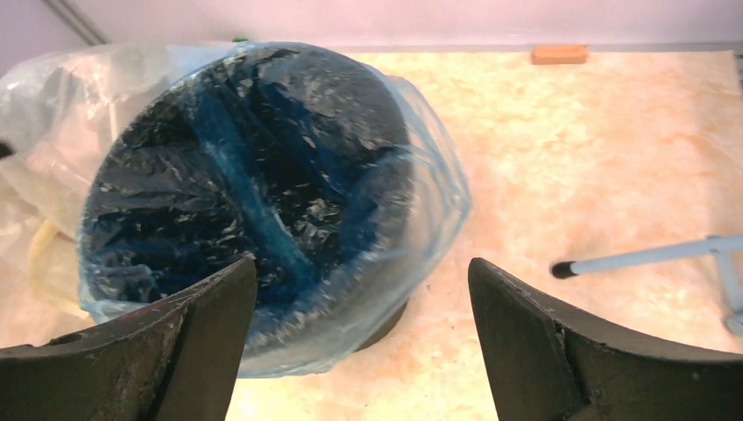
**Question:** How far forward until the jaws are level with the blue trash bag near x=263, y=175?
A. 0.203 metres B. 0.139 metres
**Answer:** A. 0.203 metres

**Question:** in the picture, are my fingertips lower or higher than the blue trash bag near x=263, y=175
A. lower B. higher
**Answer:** A. lower

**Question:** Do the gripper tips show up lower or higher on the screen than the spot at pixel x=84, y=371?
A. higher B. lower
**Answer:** A. higher

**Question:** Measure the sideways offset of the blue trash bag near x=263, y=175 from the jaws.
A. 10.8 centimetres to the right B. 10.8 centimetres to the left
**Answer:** B. 10.8 centimetres to the left

